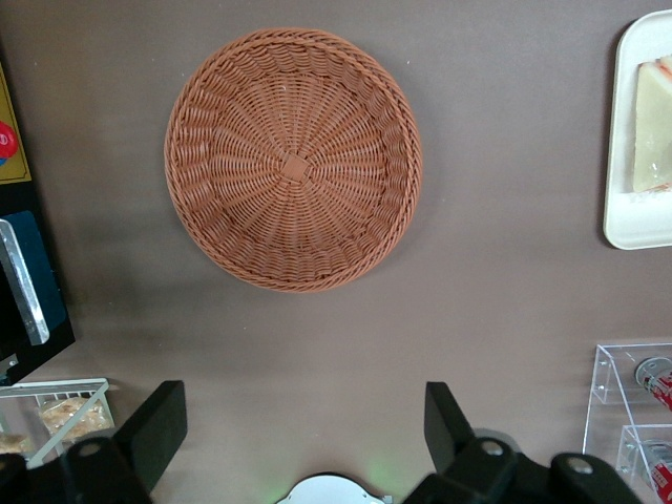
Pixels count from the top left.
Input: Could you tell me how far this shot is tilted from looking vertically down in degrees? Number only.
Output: 18
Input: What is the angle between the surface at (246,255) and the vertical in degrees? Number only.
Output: 36
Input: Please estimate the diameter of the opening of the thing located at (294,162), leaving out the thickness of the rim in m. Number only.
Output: 0.274
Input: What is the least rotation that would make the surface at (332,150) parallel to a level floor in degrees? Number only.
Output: 6
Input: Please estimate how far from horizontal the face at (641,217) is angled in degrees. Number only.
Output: 1
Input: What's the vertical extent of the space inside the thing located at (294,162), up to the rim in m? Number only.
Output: 0.047
